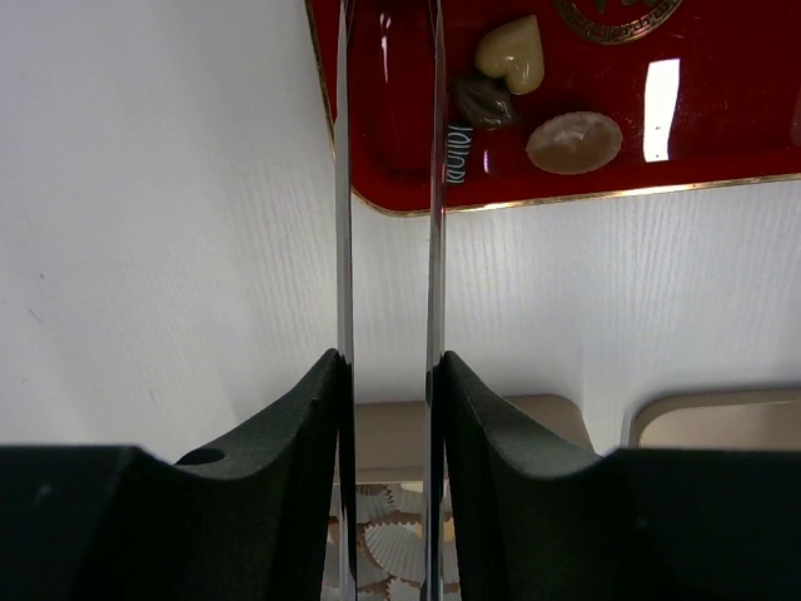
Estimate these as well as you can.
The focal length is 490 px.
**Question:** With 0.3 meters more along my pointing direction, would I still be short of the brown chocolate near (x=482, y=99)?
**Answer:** Nope

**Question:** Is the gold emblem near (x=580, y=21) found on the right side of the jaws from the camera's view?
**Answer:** Yep

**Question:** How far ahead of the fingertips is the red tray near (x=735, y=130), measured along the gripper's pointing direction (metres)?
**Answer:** 0.105 meters

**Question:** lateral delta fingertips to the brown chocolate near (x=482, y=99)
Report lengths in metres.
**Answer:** Right 0.037 meters

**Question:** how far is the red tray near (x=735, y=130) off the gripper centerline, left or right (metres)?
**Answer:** Right 0.145 meters

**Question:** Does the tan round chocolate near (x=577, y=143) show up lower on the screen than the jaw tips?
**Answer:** Nope

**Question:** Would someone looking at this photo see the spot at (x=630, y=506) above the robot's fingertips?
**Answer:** Nope

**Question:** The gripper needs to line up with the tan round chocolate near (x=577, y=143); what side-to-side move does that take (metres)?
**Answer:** Right 0.076 meters

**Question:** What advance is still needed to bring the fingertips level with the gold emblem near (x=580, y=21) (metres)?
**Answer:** 0.127 meters

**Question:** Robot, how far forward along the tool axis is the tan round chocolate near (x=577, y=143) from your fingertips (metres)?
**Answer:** 0.095 meters

